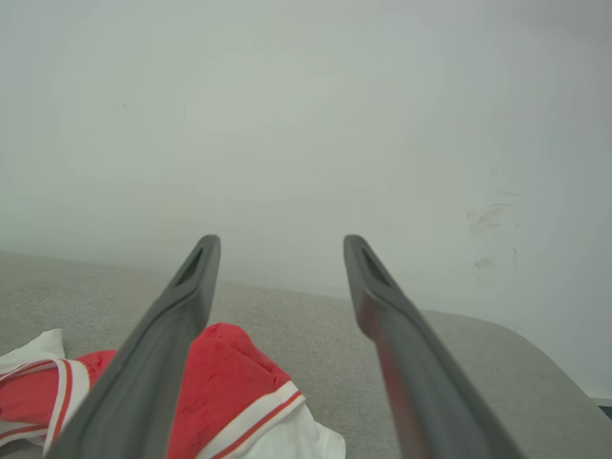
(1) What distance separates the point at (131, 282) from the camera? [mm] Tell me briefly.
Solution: The depth is 431 millimeters.
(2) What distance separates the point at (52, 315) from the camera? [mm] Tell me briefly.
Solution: The depth is 329 millimeters.
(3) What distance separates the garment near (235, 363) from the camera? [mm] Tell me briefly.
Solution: The depth is 217 millimeters.
